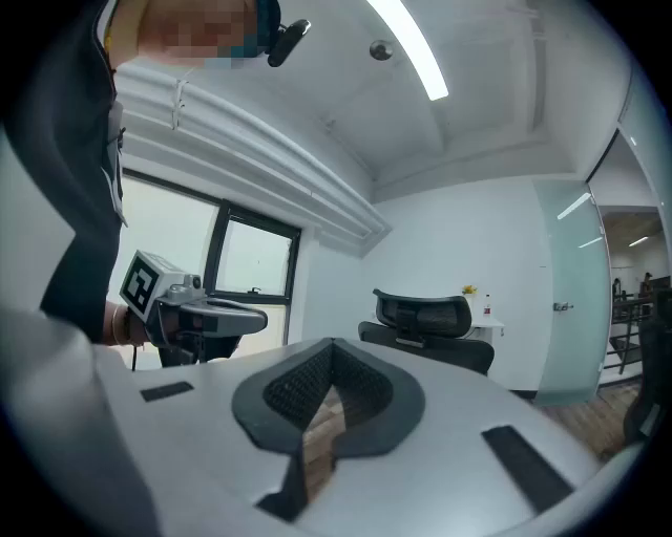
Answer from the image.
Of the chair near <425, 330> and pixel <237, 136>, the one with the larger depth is pixel <237, 136>.
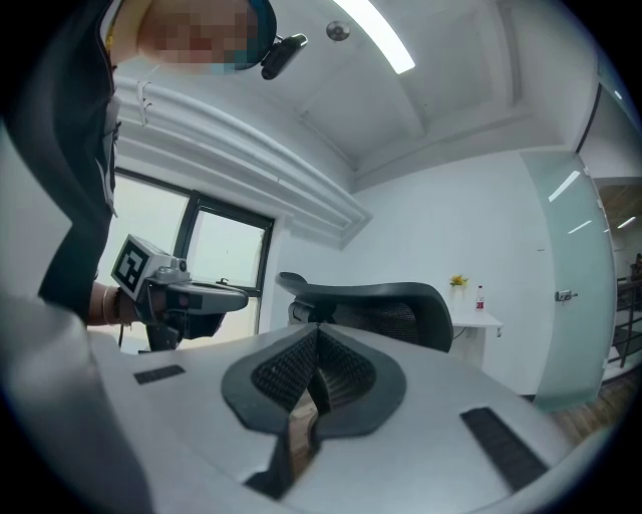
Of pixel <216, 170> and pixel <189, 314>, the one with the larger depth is pixel <216, 170>.
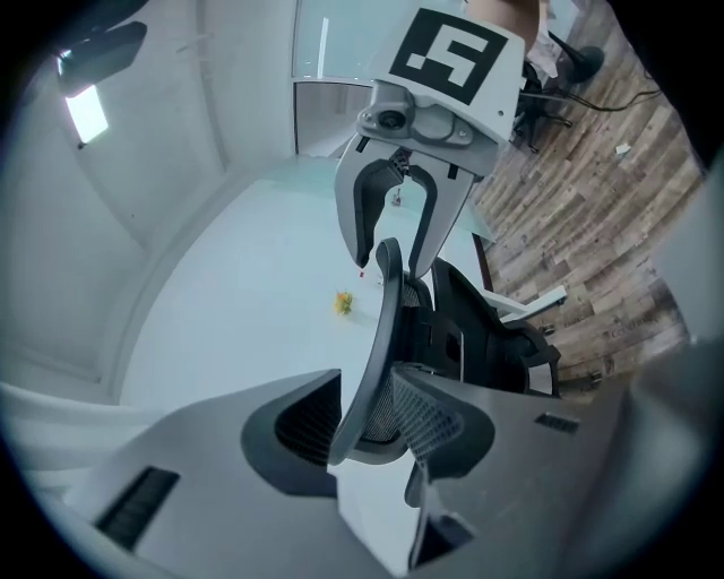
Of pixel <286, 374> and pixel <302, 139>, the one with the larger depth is pixel <302, 139>.
